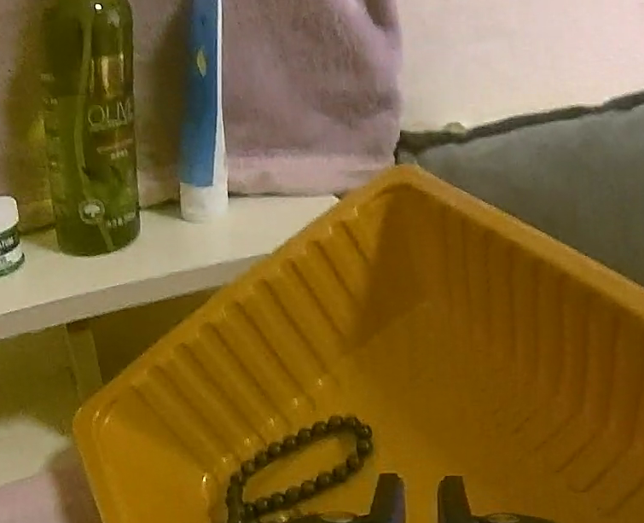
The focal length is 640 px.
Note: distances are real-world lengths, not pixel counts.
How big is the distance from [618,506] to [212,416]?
193mm

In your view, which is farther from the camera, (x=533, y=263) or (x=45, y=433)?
(x=45, y=433)

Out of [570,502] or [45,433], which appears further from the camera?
[45,433]

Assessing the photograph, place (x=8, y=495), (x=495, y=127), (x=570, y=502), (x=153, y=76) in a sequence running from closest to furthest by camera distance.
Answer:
(x=570, y=502), (x=8, y=495), (x=153, y=76), (x=495, y=127)

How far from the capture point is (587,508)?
0.711 feet

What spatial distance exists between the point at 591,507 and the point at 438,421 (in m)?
0.082

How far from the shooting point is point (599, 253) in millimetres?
309

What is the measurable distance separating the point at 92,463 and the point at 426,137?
11.71 inches

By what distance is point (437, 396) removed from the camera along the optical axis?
0.287 metres

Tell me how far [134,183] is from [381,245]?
0.437 ft

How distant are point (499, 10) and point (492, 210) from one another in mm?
289

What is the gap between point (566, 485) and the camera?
0.748ft

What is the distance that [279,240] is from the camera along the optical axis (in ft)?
1.126

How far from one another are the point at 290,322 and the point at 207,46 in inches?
5.89

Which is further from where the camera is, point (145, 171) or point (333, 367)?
point (145, 171)

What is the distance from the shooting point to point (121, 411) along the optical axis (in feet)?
0.935

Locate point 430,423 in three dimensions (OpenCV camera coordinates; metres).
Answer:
(0.048, 0.073, 0.278)

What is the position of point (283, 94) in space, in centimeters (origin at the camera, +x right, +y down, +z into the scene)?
(-2.5, -10.2, 38.1)

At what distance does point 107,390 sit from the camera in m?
0.288

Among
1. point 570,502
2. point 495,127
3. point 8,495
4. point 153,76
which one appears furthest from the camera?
point 495,127

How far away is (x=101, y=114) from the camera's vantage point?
293 mm

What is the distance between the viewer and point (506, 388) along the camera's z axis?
0.272 metres

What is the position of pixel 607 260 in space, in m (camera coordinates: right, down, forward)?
(0.146, -0.003, 0.305)
